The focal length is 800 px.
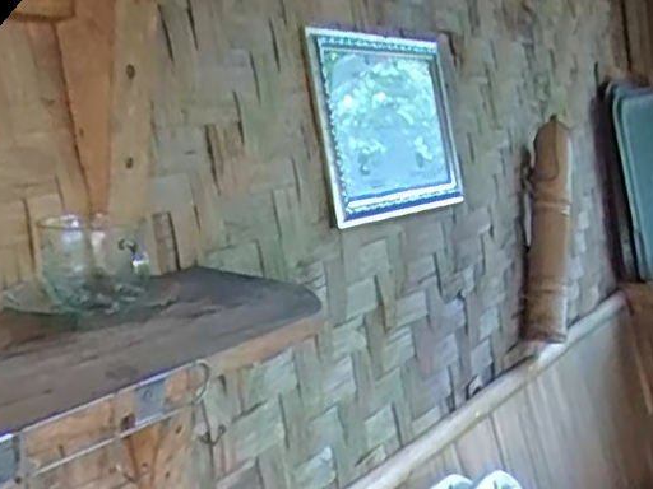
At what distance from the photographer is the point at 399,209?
113.6 cm

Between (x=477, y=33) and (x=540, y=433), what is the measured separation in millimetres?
758

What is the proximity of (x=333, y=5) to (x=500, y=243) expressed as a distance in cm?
55.4

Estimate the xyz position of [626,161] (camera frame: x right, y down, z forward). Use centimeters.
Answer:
(76.0, -21.1, 198.6)

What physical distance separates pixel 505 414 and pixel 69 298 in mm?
941

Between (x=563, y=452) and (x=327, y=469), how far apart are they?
0.74 meters

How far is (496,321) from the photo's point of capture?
55.40 inches

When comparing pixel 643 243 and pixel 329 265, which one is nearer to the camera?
pixel 329 265

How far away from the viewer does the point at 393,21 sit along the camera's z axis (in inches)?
47.17

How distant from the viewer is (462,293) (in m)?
1.30

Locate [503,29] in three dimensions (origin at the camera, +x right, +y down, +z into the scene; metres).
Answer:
(0.352, -0.428, 1.574)

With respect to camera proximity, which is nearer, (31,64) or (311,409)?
(31,64)

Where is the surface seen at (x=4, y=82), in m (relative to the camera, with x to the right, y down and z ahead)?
(-0.268, -0.135, 0.676)

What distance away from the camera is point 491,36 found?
1514mm

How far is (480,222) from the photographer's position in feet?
4.50

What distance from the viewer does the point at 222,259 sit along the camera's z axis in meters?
0.87

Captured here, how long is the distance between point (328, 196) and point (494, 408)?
0.53 meters

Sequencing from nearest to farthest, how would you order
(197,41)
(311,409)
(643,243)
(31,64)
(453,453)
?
(31,64) < (197,41) < (311,409) < (453,453) < (643,243)

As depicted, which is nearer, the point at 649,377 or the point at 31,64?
the point at 31,64

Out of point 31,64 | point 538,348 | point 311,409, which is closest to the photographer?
point 31,64

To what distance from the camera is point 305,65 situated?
1.01 m

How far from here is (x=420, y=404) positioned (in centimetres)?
117.8

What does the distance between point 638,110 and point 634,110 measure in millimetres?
30
